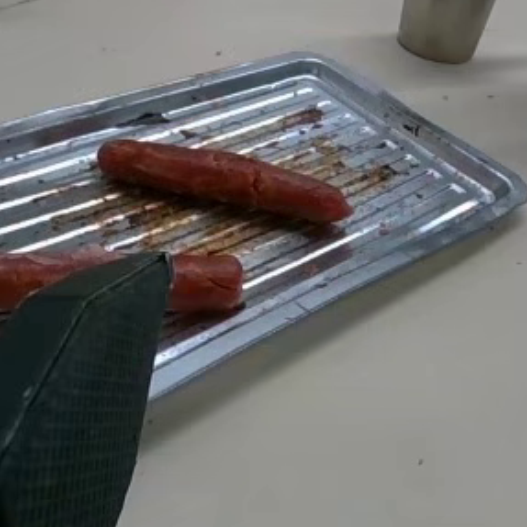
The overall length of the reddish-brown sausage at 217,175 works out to 9 centimetres.
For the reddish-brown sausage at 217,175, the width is 2 centimetres.
